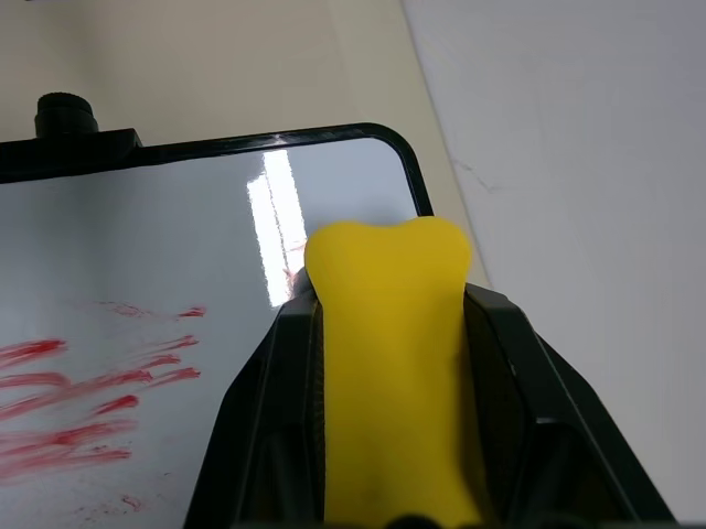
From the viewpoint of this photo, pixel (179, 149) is 4.0 in away.
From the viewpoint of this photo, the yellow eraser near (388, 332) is 3.4 in away.
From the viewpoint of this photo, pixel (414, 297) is 3.5 in away.
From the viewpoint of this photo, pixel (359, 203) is 4.3 in away.
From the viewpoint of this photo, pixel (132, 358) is 3.6 in away.
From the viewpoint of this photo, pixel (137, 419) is 3.5 in away.
